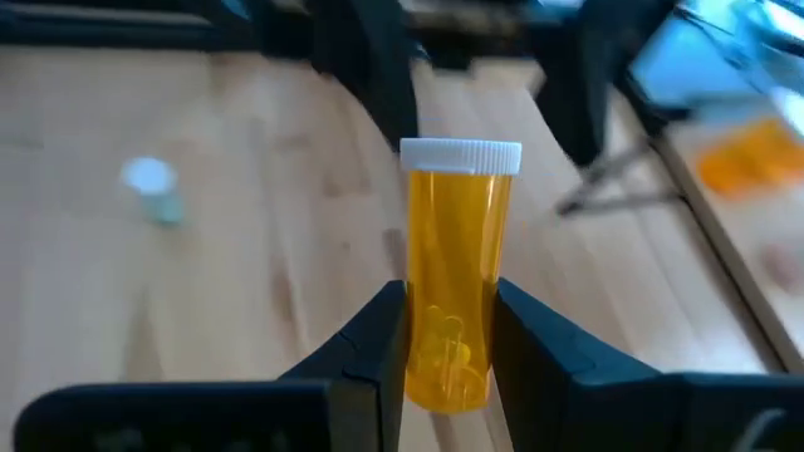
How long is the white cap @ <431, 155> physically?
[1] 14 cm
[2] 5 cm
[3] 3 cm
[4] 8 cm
[3] 3 cm
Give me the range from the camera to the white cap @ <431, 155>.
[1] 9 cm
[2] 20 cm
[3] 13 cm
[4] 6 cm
[1] 9 cm
